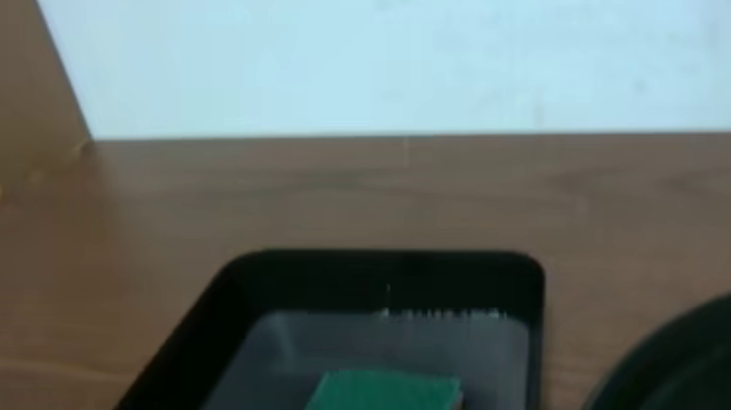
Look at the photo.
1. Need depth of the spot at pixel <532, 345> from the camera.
326mm
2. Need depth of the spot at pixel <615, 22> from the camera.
526mm
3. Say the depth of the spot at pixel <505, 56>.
560mm
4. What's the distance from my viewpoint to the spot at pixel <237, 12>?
614mm
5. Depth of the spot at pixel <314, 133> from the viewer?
659mm
